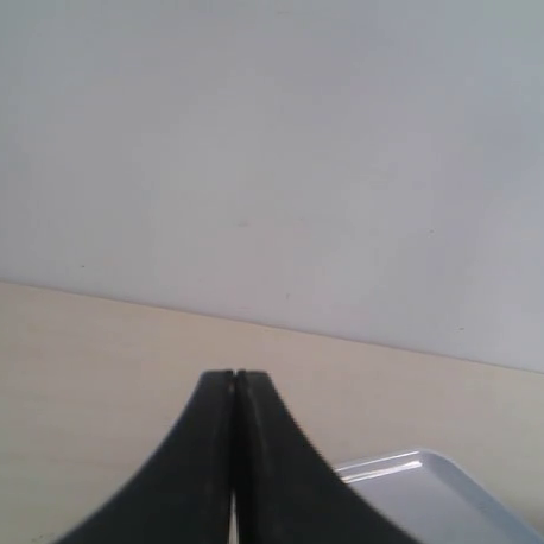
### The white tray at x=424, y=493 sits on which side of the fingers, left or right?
Right

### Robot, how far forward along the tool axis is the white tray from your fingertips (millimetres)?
About 301 mm

